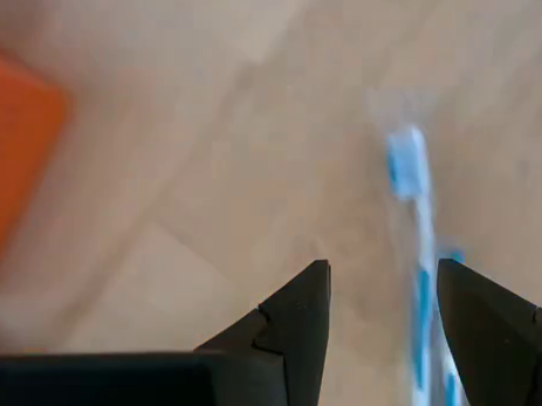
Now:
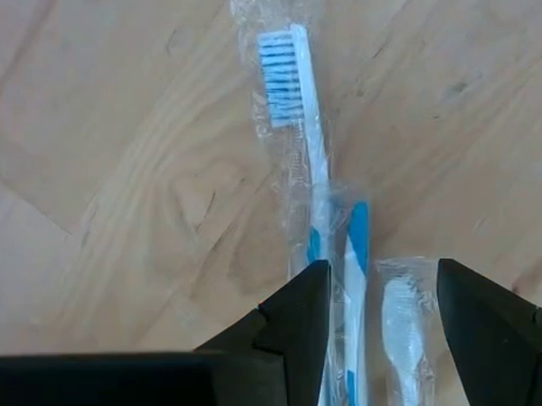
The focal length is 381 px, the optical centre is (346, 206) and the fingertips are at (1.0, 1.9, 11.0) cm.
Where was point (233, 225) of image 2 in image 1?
[359, 270]
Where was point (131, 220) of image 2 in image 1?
[279, 270]
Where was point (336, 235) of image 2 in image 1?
[437, 274]
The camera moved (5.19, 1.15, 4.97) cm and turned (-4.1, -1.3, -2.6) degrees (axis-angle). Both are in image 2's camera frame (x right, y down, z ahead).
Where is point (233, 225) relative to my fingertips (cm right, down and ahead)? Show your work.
Same point in image 1: (359, 270)
Lens distortion: small
With the camera's turn undone = (359, 270) rotated by (4.1, 1.3, 2.6) degrees = (365, 243)
Shift in x = 365 - 233 = 132 px
Pixels from centre = 365 - 346 = 19 px
Depth = (focal length * move right - pixels from centre * move ahead) / shift = (381 * 5.19 - 19 * 4.97) / 132 = (1977.39 - 94.43) / 132 = 1882.96 / 132 = 14.3 cm
Right of the camera = (x - centre x) * depth / focal length = (233 - 346) * 14.3 / 381 = -4.2 cm
Down from the camera = (y - centre y) * depth / focal length = (225 - 206) * 14.3 / 381 = 0.7 cm
From the fingertips = (right, down, depth) - fingertips = (-4.2, 0.7, 14.3) - (1.0, 1.9, 11.0) = (-5.2, -1.2, 3.3) cm
Between the fingers? no
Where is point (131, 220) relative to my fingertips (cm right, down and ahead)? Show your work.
Same point in image 1: (279, 270)
Lens distortion: small
With the camera's turn undone = (279, 270) rotated by (4.1, 1.3, 2.6) degrees = (286, 239)
Shift in x = 286 - 131 = 155 px
Pixels from centre = 286 - 346 = -60 px
Depth = (focal length * move right - pixels from centre * move ahead) / shift = (381 * 5.19 - (-60) * 4.97) / 155 = (1977.39 - (-298.2)) / 155 = 2275.59 / 155 = 14.7 cm
Right of the camera = (x - centre x) * depth / focal length = (131 - 346) * 14.7 / 381 = -8.3 cm
Down from the camera = (y - centre y) * depth / focal length = (220 - 206) * 14.7 / 381 = 0.5 cm
From the fingertips = (right, down, depth) - fingertips = (-8.3, 0.5, 14.7) - (1.0, 1.9, 11.0) = (-9.3, -1.4, 3.7) cm
Between the fingers? no
